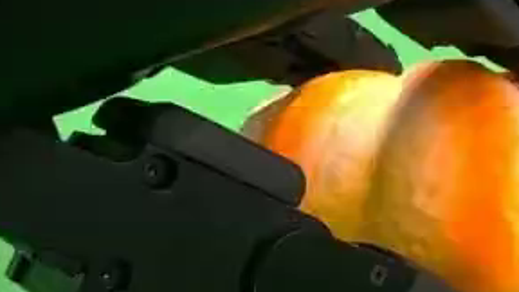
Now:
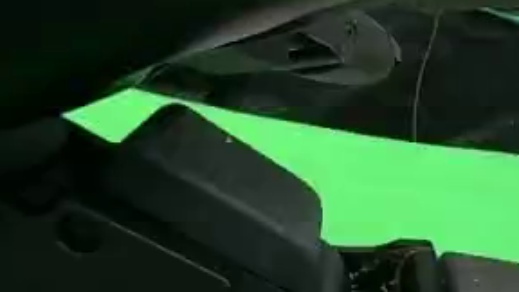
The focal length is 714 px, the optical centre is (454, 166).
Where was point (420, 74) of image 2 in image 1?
out of view
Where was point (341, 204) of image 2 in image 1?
out of view
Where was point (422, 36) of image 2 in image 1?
out of view
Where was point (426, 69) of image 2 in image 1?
out of view
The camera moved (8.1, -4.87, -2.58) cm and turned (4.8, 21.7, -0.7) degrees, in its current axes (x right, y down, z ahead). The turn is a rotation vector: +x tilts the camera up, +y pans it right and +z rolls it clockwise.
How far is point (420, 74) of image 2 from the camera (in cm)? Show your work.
In image 1: out of view, so can't triangulate
Depth ≈ 89.8 cm
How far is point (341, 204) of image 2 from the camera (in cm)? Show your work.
In image 1: out of view, so can't triangulate
Depth ≈ 42.3 cm
